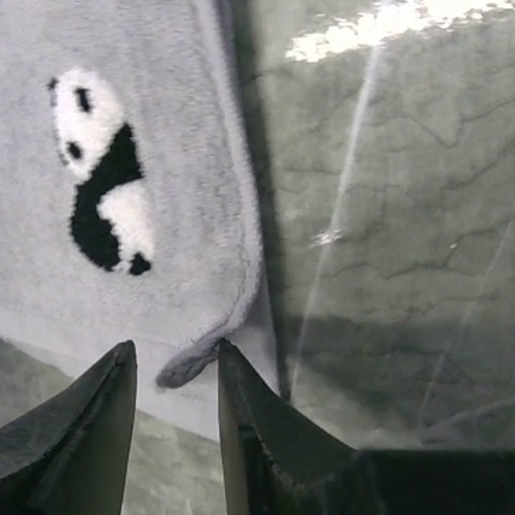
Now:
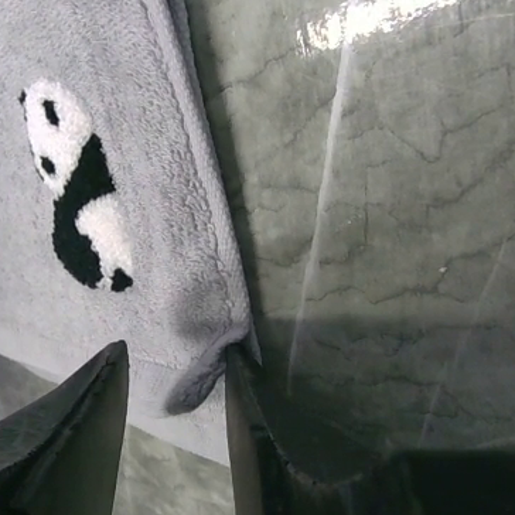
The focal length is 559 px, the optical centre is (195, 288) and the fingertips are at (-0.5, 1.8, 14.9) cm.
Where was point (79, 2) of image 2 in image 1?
out of view
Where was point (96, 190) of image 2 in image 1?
[123, 176]
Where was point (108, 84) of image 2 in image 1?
[146, 77]
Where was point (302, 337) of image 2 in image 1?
[314, 312]
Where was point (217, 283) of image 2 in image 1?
[238, 271]
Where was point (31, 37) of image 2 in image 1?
[71, 27]
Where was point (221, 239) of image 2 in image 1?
[248, 230]
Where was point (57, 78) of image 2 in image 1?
[93, 67]
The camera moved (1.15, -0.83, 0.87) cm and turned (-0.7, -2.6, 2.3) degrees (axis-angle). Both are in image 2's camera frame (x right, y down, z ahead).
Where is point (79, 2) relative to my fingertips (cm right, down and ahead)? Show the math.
In image 1: out of view, so can't triangulate
Estimated depth ≈ 13.3 cm
Right of the camera = (x - centre x) × depth / focal length = (79 - 195) × 13.3 / 559 = -2.8 cm
Down from the camera = (y - centre y) × depth / focal length = (2 - 288) × 13.3 / 559 = -6.8 cm
Offset = (right, down, depth) - fingertips = (-2.8, -6.8, 13.3) - (-0.5, 1.8, 14.9) = (-2.3, -8.6, -1.6) cm
Is that point where the fingertips would close? no
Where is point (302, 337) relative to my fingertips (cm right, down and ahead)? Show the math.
In image 1: (314, 312)
Lens distortion: small
Without the rotation = (314, 312) rotated by (0.7, 2.6, -2.3) degrees = (341, 300)
Parallax in x = 341 - 302 = 39 px
Pixels from centre = 341 - 195 = 146 px
Depth = (focal length × move right - pixels from centre × move ahead) / parallax = (559 × 1.15 - 146 × 0.87) / 39 = (642.85 - 127.02) / 39 = 515.83 / 39 = 13.2 cm
Right of the camera = (x - centre x) × depth / focal length = (302 - 195) × 13.2 / 559 = 2.5 cm
Down from the camera = (y - centre y) × depth / focal length = (337 - 288) × 13.2 / 559 = 1.2 cm
Offset = (right, down, depth) - fingertips = (2.5, 1.2, 13.2) - (-0.5, 1.8, 14.9) = (3.0, -0.6, -1.7) cm
Is that point where the fingertips would close? maybe
